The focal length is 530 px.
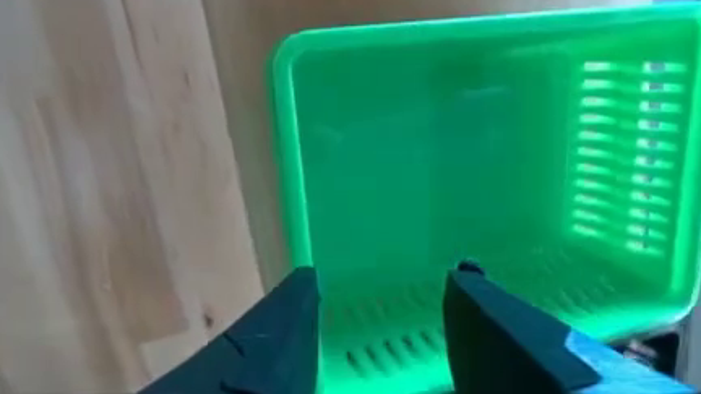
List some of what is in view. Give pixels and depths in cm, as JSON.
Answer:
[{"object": "green basket", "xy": [503, 162], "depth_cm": 23.7}]

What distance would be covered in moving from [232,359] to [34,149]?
0.292m

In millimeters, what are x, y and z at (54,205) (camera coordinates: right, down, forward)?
(-178, 5, 309)

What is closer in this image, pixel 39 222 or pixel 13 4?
pixel 13 4

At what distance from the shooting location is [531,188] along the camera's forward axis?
243 millimetres

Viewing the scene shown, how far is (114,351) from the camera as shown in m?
0.345

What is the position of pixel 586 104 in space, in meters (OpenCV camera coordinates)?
(0.102, -0.040, 0.230)

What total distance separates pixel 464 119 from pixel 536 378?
0.558ft

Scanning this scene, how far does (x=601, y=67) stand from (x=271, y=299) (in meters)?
0.191

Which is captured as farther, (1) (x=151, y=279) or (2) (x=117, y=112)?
(1) (x=151, y=279)

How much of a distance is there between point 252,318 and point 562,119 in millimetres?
200

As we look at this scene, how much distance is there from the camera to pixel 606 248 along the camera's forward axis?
23.0 cm

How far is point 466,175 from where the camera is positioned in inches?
9.17

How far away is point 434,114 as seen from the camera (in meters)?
0.221

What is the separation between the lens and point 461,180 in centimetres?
23.3

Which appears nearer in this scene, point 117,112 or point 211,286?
point 117,112

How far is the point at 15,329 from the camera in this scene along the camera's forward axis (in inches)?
12.52

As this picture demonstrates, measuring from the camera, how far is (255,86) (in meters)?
0.188
